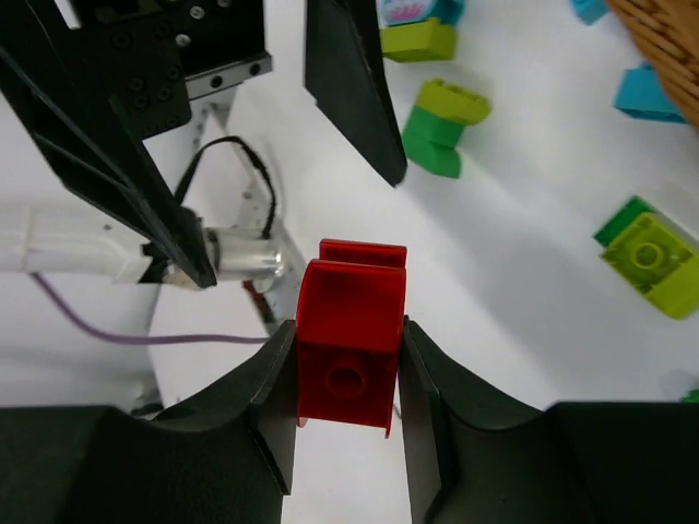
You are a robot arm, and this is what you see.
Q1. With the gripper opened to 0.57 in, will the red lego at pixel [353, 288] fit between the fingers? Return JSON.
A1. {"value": false}

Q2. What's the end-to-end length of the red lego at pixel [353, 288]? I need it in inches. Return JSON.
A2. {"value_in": 2.5}

